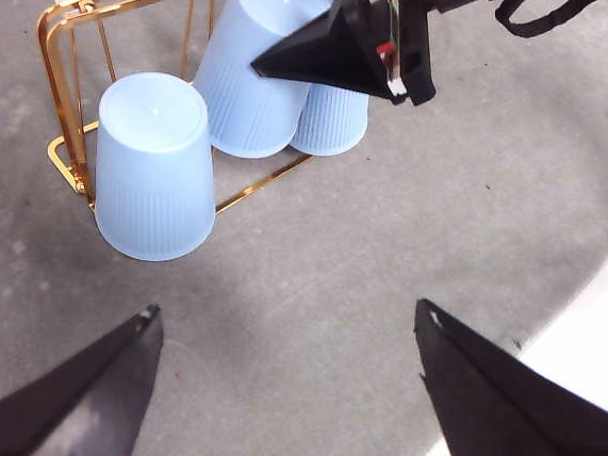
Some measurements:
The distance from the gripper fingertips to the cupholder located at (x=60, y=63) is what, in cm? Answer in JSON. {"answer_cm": 22.1}
